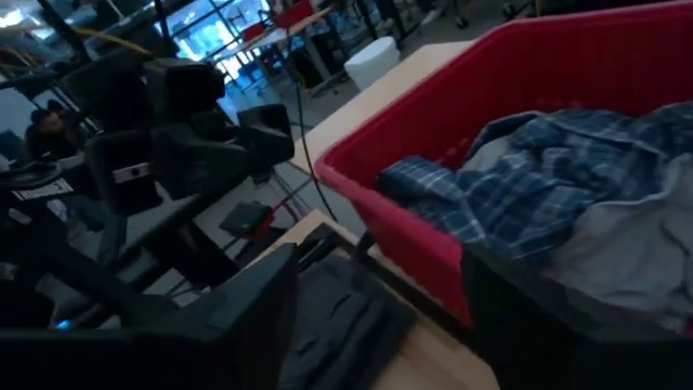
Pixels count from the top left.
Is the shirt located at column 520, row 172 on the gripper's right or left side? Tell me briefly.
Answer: The answer is right.
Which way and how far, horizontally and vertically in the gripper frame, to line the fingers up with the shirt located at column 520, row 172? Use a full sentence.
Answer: Move the gripper 196 mm to the right and 65 mm down.
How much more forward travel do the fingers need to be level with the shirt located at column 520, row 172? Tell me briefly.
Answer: I'd say 310 mm.
